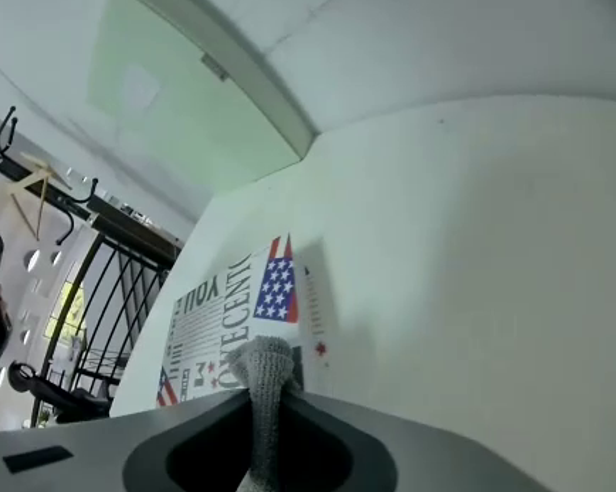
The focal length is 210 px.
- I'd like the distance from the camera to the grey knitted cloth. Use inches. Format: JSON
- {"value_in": 2.5}
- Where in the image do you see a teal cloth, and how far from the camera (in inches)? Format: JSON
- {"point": null, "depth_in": null}
